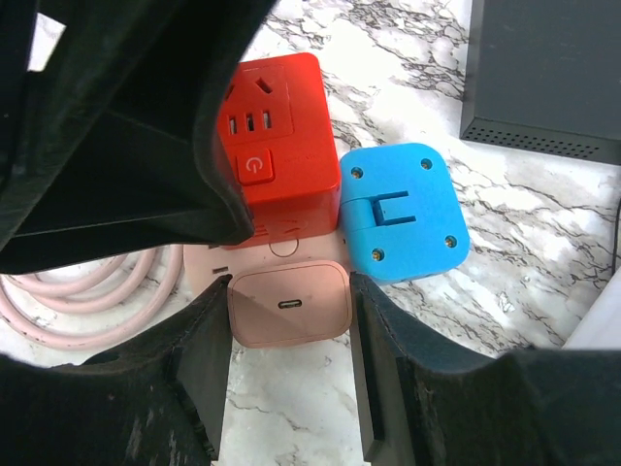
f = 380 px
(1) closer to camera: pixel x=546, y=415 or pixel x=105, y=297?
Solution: Pixel x=546, y=415
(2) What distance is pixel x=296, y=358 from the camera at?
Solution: 20.2 centimeters
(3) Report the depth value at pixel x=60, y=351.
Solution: 20.5 centimeters
